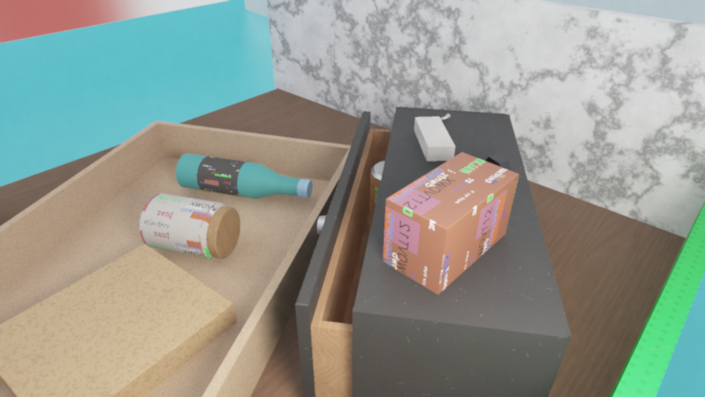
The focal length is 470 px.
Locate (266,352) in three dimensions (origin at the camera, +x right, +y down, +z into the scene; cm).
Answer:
(-9.7, 17.3, 53.4)

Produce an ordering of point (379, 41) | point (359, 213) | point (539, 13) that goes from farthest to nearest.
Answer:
1. point (379, 41)
2. point (539, 13)
3. point (359, 213)

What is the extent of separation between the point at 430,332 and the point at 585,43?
0.553 meters

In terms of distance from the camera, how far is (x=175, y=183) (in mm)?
858

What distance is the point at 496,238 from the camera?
461 mm

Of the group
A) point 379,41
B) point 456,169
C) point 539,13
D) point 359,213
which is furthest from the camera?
point 379,41

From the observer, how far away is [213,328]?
1.822 feet

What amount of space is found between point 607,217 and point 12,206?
0.992 metres

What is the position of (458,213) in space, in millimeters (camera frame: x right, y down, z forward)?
(86, 12, 383)

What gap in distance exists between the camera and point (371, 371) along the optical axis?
42.9 cm

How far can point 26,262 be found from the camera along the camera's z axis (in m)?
0.665

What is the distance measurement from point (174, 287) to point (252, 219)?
0.203 m

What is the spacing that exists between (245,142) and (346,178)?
1.163ft

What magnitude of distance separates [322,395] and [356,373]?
0.066 m

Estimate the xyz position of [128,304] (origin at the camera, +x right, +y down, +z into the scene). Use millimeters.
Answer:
(-267, 126, 567)

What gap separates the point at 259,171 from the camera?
785 millimetres

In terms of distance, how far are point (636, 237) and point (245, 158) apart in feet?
2.208

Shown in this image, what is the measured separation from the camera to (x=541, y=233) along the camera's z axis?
1.568ft

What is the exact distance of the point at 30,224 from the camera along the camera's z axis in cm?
66.2

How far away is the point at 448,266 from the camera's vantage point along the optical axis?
39.8cm

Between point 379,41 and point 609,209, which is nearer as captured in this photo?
point 609,209

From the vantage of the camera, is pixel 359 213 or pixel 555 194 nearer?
pixel 359 213
